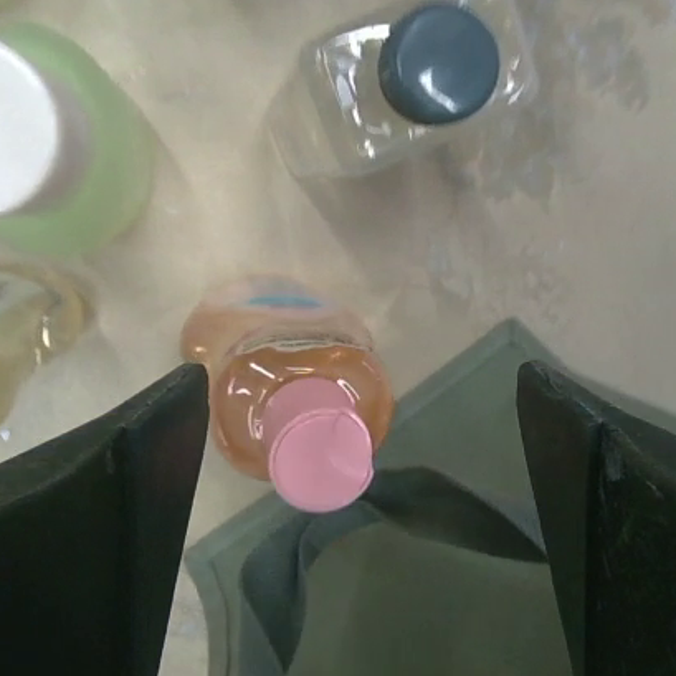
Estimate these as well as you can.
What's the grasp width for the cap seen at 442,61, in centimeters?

Approximately 3.7 cm.

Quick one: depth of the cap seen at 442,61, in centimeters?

Estimated at 19.0 cm.

